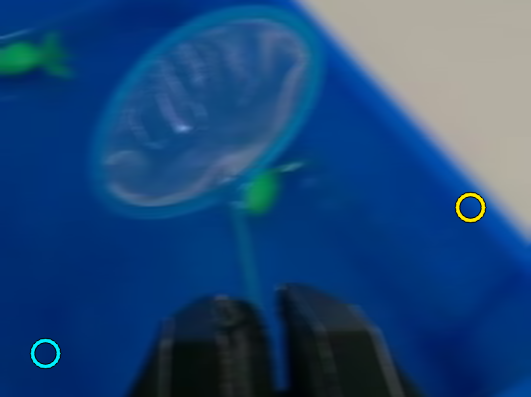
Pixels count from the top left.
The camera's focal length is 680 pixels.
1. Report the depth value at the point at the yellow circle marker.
About 23.0 cm
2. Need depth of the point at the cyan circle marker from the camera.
About 23.5 cm
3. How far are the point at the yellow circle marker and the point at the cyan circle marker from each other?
About 15.6 cm
